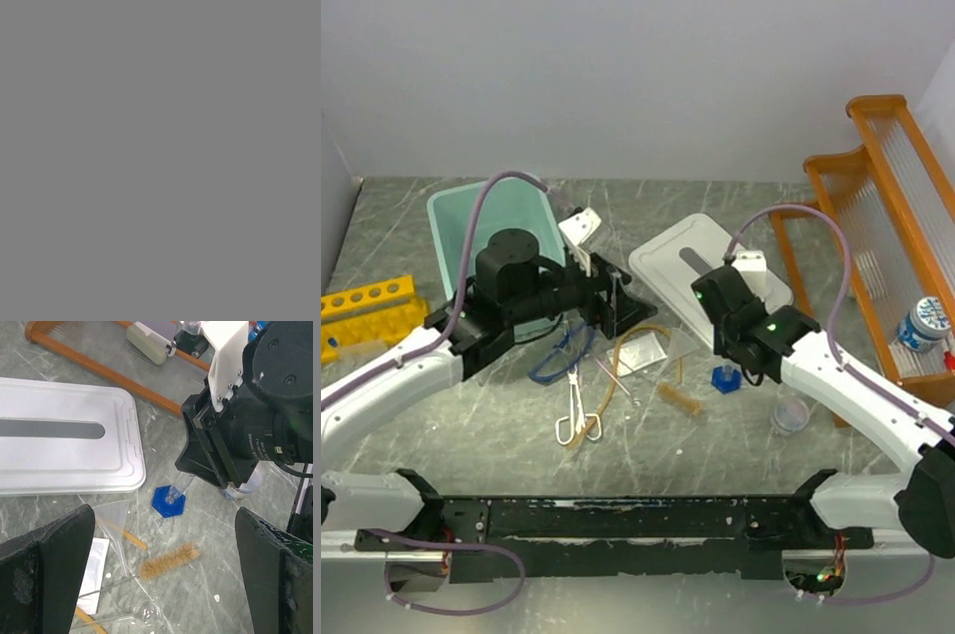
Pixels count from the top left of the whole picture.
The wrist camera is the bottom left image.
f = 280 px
- How far to go forward till I'm level with the tan brush at pixel (168, 560)?
Options: 3 inches | 5 inches
- 3 inches
